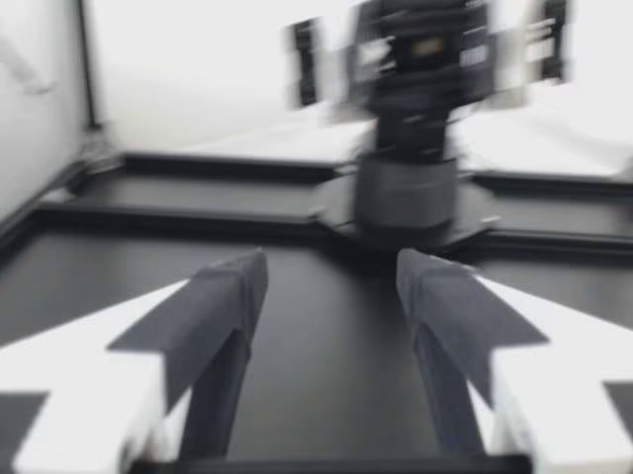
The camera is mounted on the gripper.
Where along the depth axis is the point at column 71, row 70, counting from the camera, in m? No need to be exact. 0.81 metres
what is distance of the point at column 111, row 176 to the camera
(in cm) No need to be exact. 82 centimetres
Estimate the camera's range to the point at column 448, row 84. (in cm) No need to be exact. 54 centimetres
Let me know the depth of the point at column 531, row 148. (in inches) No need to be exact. 36 inches
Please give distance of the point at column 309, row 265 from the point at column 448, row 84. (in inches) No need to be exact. 9 inches
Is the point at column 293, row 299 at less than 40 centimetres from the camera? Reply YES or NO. NO
